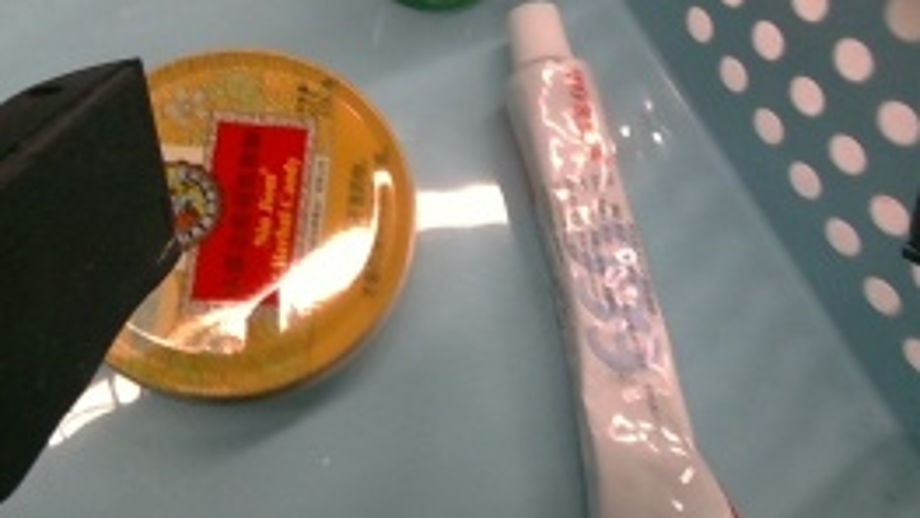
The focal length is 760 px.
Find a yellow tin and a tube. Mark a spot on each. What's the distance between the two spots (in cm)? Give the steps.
Yellow tin: at (274, 222), depth ~ 14.7 cm
Tube: at (603, 320), depth ~ 15.6 cm
Difference in the image plane ~ 6.8 cm
Depth difference = 15.6 - 14.7 = 0.9 cm
Distance = sqrt(difference in the image plane**2 + depth difference**2) = sqrt(6.8**2 + 0.9**2) = 6.9 cm
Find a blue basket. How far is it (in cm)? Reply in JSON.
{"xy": [865, 145], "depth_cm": 15.4}
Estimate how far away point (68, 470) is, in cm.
14.7
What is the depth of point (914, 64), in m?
0.138
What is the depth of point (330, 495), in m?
0.153
